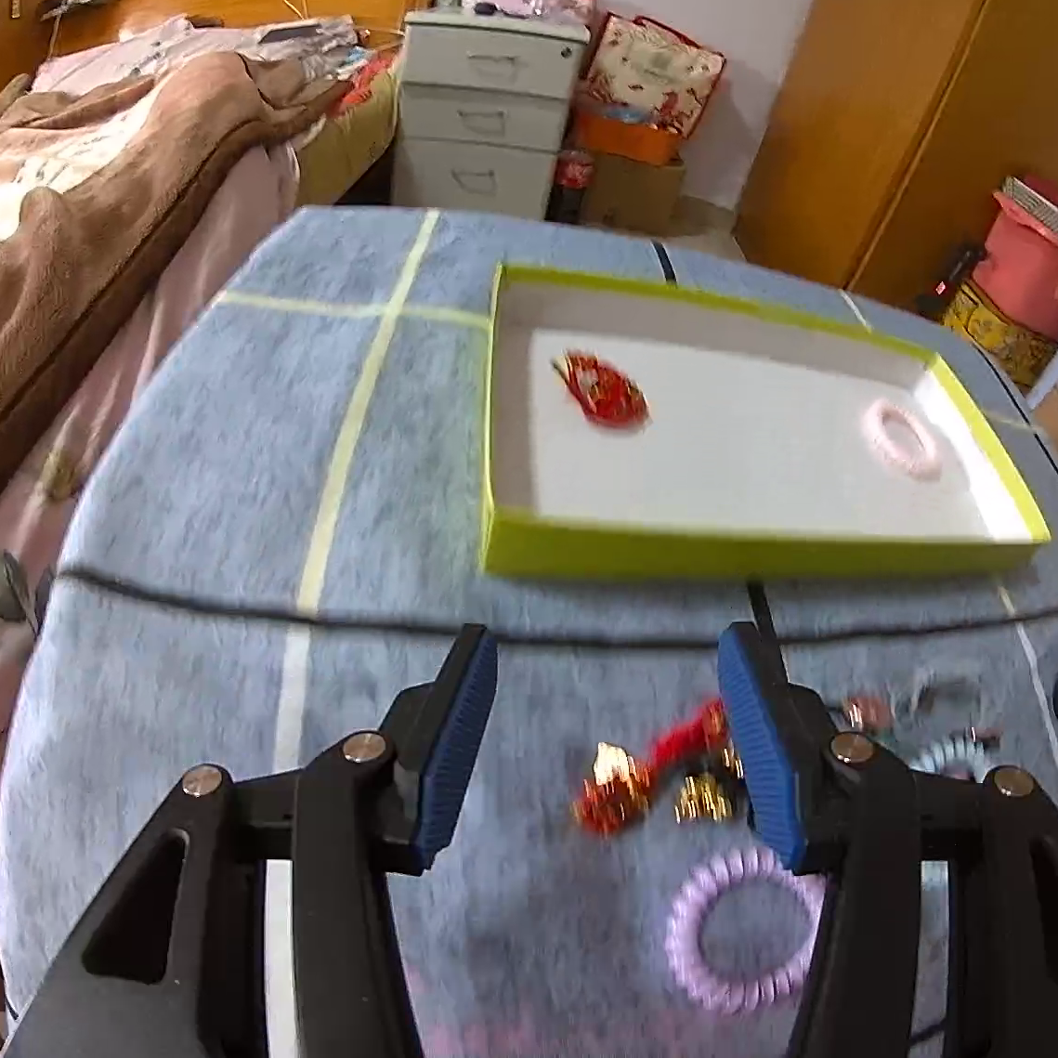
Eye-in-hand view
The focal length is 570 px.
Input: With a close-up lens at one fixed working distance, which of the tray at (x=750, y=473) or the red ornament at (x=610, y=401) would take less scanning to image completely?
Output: The red ornament
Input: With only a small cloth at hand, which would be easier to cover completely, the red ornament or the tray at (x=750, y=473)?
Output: The red ornament
